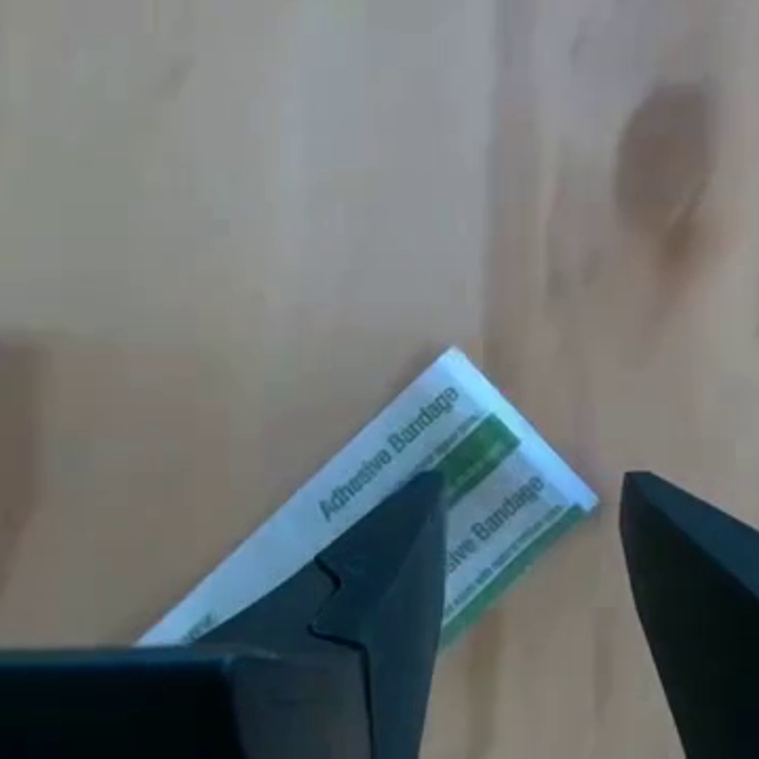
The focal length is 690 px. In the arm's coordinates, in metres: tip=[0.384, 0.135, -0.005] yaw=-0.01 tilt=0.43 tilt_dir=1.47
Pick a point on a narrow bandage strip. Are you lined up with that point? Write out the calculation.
Narrow bandage strip: pixel (471, 458)
Going straight down, the gripper lands at: (544, 498)
Gap right in the image ≈ -0.012 m
Gap up in the image ≈ 0.006 m
Image right, in the arm's axes = (cos(yaw), sin(yaw)) = (cos(-0.01), sin(-0.01)) = (1.000, -0.010)
Image up, in the arm's axes = (-sin(yaw), cos(yaw)) = (0.010, 1.000)
Move = gap right · image right + gap up · image up = -0.012 · (1.000, -0.010) + 0.006 · (0.010, 1.000) = (-0.012, 0.006) m
Target = tip + move = (0.384, 0.135) + (-0.012, 0.006) = (0.372, 0.141) m
Length of the move = √((-0.012)² + 0.006²) = 0.013 m
Lined up (within 0.02 m)? 0.013 < 0.02, so yes
